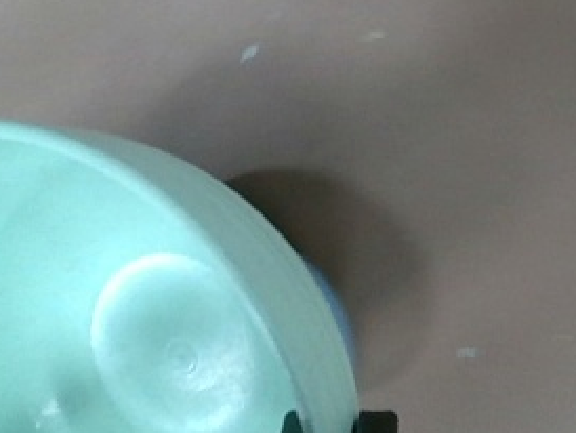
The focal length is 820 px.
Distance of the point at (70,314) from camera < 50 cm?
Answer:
yep
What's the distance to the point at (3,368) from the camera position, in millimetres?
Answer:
Looking through the camera, the point at (3,368) is about 220 mm away.
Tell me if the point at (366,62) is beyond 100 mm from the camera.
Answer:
yep
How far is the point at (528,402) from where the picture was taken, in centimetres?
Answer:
The depth of the point at (528,402) is 40.6 cm.
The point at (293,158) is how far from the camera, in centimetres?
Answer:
The point at (293,158) appears at a camera distance of 38.4 cm.
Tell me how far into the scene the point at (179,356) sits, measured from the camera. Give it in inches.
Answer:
Seen from the camera, the point at (179,356) lies at a depth of 8.8 in.
